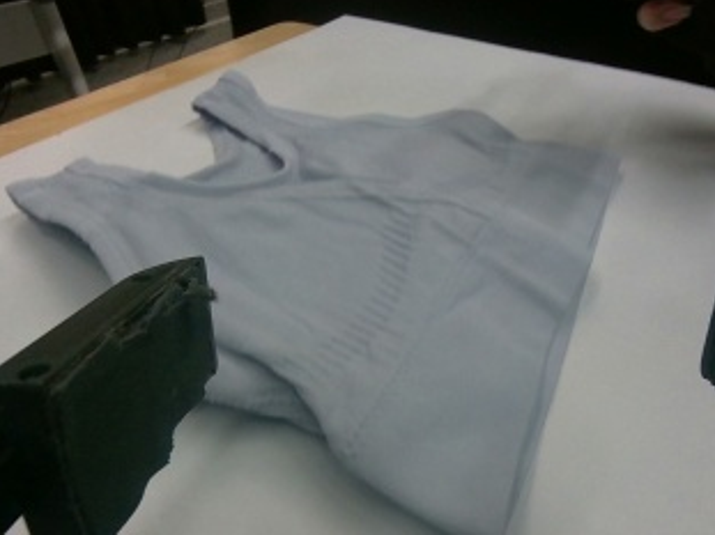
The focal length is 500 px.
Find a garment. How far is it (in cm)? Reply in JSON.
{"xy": [391, 233], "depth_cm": 26.1}
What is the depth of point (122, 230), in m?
0.226
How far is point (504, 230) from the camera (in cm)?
27.5
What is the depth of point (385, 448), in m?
0.178
